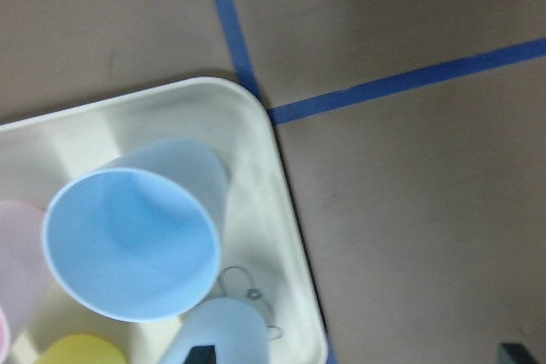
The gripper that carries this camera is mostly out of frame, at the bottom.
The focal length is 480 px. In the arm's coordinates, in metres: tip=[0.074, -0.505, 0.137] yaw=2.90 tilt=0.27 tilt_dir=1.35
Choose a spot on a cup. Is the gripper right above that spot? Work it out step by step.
Cup: pixel (131, 229)
Spot straight below the gripper: (340, 189)
Error right in the image ≈ -0.120 m
Error up in the image ≈ -0.010 m
Image right, in the arm's axes = (cos(yaw), sin(yaw)) = (cos(2.90), sin(2.90)) = (-0.971, 0.239)
Image up, in the arm's axes = (-sin(yaw), cos(yaw)) = (-0.239, -0.971)
Move = error right × image right + error up × image up = -0.120 × (-0.971, 0.239) + (-0.010) × (-0.239, -0.971) = (0.119, -0.019) m
Target = tip + move = (0.074, -0.505) + (0.119, -0.019) = (0.193, -0.524) m
Distance to move = √(0.119² + (-0.019)²) = 0.121 m
Lined up (within 0.02 m)? 0.121 ≥ 0.02, so no
